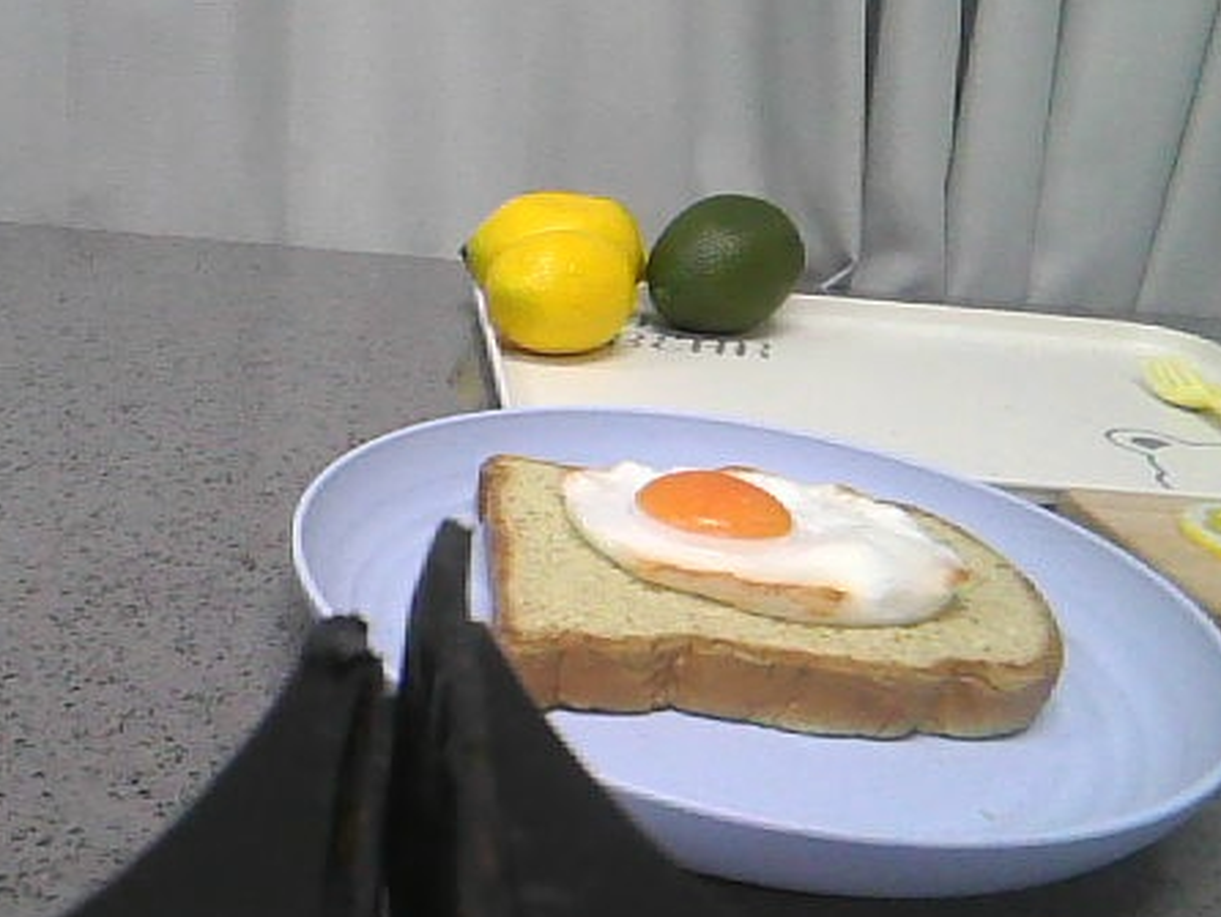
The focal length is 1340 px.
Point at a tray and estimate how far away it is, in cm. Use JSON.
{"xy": [1030, 403], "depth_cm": 59.2}
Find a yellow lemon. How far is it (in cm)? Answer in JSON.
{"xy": [562, 291], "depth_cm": 57.5}
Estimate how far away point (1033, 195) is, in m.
0.798
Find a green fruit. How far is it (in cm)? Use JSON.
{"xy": [726, 264], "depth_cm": 63.1}
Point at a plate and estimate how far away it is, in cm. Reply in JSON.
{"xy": [1140, 737], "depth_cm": 31.3}
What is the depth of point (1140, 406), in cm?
60.5
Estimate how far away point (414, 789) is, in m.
0.106
